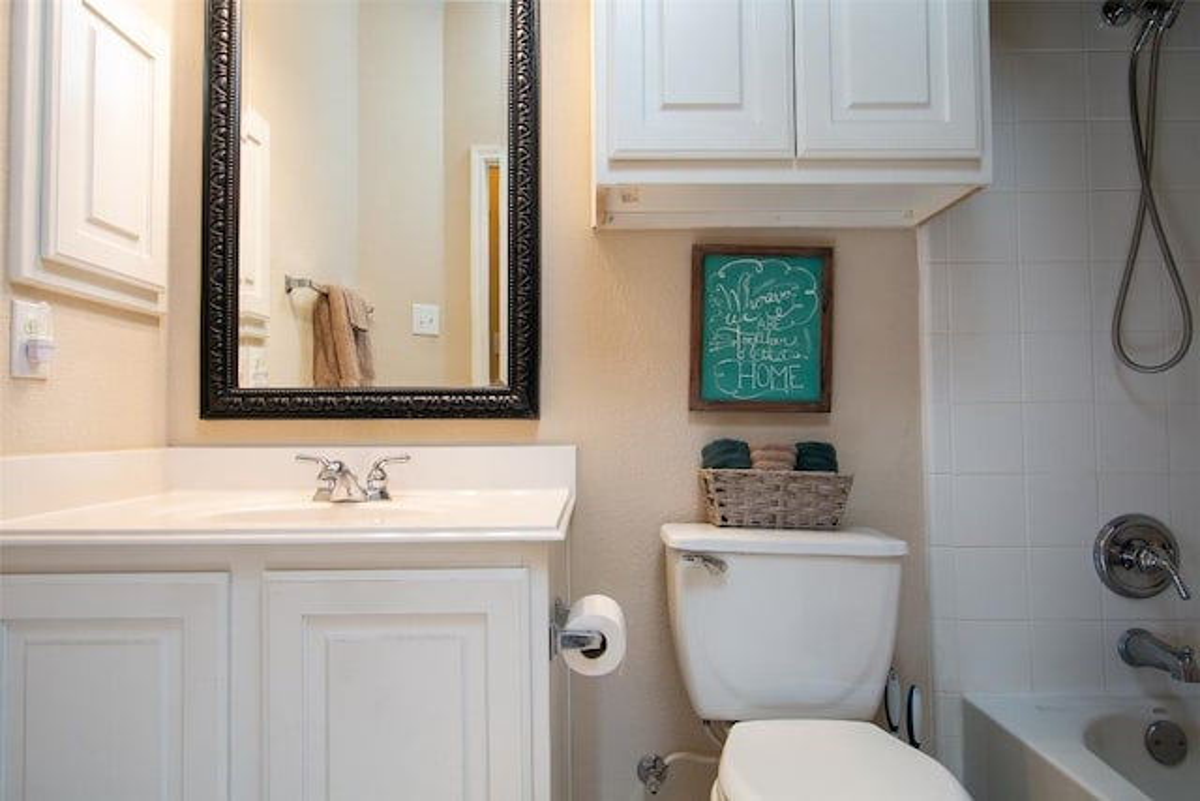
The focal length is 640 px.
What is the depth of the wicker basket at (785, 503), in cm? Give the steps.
Edge pixels: (702, 497), (848, 501)
Actual size ~ 28.1 cm
Size in the image = sqrt((848 - 702)**2 + (501 - 497)**2) = 146 px
Distance from the camera = focal length * actual size / size in the image = 640 * 28.1 / 146 = 123.2 cm
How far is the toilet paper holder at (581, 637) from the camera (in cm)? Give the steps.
Edge pixels: (555, 598), (555, 654)
Actual size ~ 7.8 cm
Size in the image = 654 - 598 = 56 px
Distance from the camera = focal length * actual size / size in the image = 640 * 7.8 / 56 = 89.1 cm
